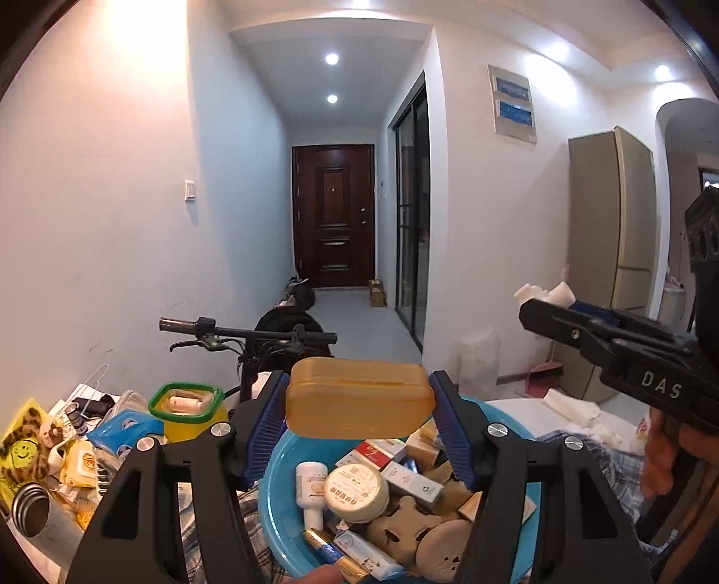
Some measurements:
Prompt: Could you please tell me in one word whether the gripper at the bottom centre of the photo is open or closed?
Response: Open

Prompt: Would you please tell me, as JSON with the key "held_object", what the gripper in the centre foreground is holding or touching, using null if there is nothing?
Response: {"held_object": "orange rounded rectangular object"}

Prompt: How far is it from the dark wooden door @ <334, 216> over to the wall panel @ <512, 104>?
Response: 2.98 meters.

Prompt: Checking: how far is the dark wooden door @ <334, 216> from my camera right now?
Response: 3.83 meters.

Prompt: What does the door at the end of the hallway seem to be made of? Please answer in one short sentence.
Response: The door seems to be made of dark wood.

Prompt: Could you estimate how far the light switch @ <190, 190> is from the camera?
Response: 1.00 meters.

